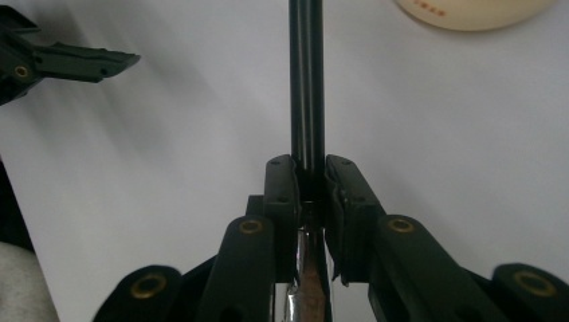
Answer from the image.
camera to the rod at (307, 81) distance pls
around 3.5 in

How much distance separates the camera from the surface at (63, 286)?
around 7.2 in

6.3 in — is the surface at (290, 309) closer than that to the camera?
yes

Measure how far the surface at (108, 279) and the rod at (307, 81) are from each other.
around 7.0 in

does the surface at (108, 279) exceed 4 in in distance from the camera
yes

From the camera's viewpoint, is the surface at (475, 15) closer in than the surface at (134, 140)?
yes

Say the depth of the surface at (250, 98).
around 7.4 in

